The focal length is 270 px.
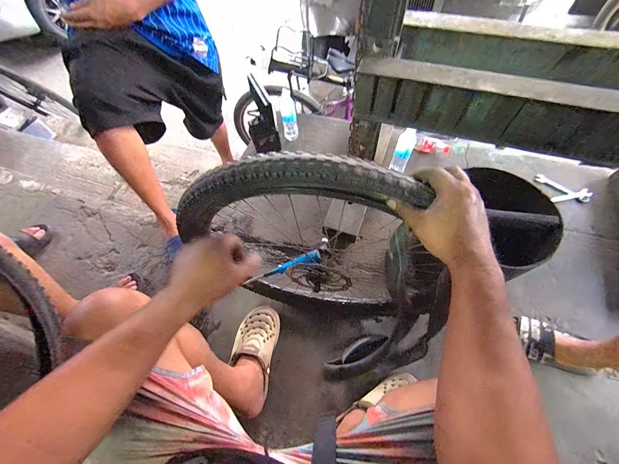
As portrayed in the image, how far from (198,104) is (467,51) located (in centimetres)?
96.1

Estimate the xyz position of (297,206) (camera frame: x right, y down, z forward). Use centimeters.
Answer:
(-4.7, -9.7, 104.4)

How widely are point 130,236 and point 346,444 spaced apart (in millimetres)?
1065

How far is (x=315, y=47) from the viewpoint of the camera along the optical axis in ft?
7.19

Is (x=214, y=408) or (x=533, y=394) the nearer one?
(x=533, y=394)

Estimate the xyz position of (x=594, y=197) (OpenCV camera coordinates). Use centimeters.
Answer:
(106.3, -12.7, 100.8)

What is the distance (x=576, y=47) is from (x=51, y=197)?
6.131ft

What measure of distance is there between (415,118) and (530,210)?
1.147ft

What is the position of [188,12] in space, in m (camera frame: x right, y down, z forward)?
(-0.393, -0.712, 0.878)

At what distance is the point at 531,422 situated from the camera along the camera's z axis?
258 mm

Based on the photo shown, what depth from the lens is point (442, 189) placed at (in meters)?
0.34

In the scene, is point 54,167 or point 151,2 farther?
point 54,167

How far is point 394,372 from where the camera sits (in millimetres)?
764

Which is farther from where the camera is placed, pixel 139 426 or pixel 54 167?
pixel 54 167

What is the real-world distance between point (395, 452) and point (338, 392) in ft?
1.40

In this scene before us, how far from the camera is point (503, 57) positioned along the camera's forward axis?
2.184ft

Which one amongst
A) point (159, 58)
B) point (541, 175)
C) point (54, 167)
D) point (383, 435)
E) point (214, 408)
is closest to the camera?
point (383, 435)

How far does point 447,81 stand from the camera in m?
0.55

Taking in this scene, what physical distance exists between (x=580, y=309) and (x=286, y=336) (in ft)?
2.97

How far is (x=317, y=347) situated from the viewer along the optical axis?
832mm

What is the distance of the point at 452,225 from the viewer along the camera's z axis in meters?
0.32

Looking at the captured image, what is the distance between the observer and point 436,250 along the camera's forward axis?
1.092ft

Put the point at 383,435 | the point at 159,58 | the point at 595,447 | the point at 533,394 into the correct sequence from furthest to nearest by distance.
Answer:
the point at 159,58 → the point at 595,447 → the point at 383,435 → the point at 533,394
